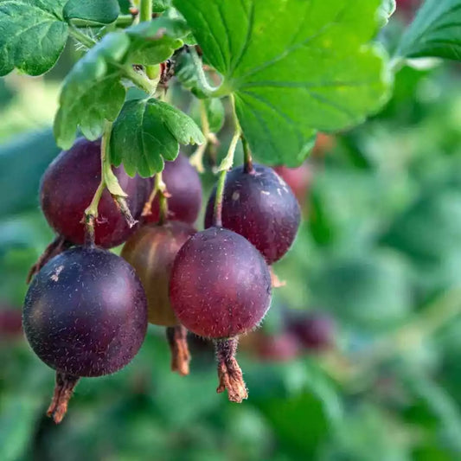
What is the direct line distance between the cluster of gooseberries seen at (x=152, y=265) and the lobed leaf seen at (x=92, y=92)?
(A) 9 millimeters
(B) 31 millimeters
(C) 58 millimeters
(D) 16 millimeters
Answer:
B
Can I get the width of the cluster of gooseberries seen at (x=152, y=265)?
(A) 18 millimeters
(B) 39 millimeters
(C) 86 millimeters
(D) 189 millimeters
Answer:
B
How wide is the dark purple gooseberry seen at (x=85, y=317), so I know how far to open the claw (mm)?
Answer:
16 millimeters
